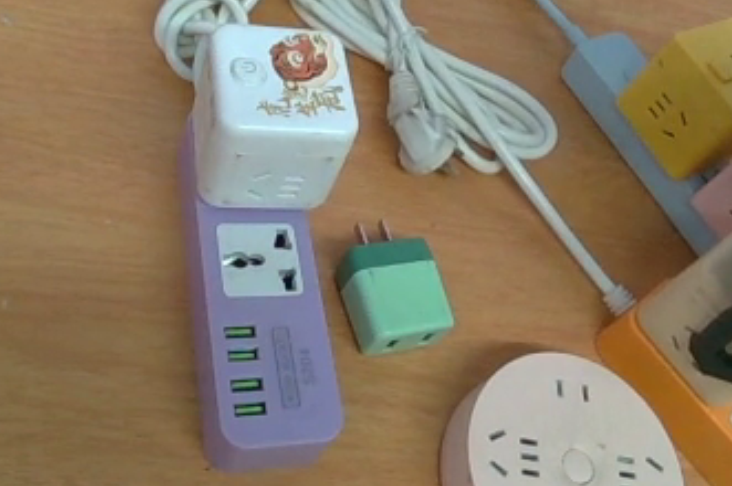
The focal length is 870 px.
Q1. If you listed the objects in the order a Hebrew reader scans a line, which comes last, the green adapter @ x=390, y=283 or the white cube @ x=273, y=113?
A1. The white cube.

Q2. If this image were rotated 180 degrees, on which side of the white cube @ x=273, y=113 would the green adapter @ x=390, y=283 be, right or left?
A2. Left.

